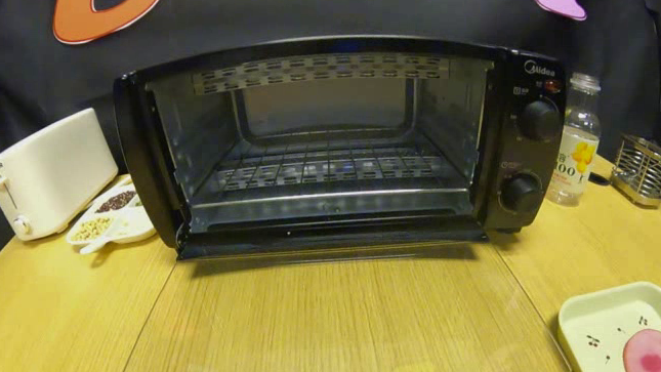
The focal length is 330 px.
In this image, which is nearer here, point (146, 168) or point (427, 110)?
point (146, 168)

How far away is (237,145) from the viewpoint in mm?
407

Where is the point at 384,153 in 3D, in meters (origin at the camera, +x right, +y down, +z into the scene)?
(0.062, -0.045, 0.378)

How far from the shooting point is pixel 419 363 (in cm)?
16.2

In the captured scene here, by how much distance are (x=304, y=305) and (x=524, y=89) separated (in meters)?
0.236

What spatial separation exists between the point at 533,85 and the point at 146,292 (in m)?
0.354

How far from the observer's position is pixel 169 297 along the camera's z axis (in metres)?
0.229

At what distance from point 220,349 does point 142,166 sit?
0.161m

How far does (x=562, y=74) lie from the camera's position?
0.184 m

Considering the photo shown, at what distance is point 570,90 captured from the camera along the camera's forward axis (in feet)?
0.933

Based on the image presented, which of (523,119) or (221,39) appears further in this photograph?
(221,39)

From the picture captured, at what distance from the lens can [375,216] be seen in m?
0.252

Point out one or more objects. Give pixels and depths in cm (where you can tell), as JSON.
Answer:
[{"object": "oven", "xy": [339, 138], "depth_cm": 42.0}, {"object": "food", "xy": [655, 365]}]

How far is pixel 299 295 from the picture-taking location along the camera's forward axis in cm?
22.5

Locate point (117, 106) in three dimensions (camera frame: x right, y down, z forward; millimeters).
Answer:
(-150, -75, 194)

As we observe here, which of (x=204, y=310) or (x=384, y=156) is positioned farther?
(x=384, y=156)

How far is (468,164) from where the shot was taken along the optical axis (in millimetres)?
249

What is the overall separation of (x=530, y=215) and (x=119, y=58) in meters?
0.672
